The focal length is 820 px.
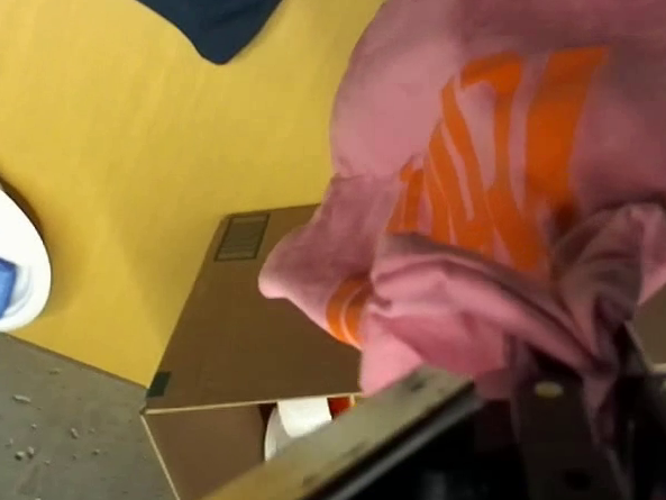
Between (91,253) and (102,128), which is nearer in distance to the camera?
(102,128)

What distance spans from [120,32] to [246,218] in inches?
7.70

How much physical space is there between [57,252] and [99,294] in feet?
0.194

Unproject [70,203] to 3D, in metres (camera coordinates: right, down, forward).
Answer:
(-0.246, -0.043, 0.815)

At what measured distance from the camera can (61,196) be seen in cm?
81.1

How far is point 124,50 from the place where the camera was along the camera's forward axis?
72.3 centimetres

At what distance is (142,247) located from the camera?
2.735 feet

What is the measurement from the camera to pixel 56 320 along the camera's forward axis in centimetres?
89.7

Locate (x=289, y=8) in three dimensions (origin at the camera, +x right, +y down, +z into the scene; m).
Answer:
(-0.034, -0.197, 0.686)

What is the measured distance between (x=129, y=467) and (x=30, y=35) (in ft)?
1.382

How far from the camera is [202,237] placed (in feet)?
2.688

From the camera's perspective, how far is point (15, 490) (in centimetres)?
78.3

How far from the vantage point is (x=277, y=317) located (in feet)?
2.139

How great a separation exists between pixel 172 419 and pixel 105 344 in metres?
0.327

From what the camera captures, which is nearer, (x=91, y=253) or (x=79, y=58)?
(x=79, y=58)

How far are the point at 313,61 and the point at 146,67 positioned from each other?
0.143m

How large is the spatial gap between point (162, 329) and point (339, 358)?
35.1 centimetres

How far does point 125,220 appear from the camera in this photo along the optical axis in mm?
819

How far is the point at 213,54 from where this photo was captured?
69.1 cm

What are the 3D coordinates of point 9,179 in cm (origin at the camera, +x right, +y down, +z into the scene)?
(-29.7, -6.5, 80.6)
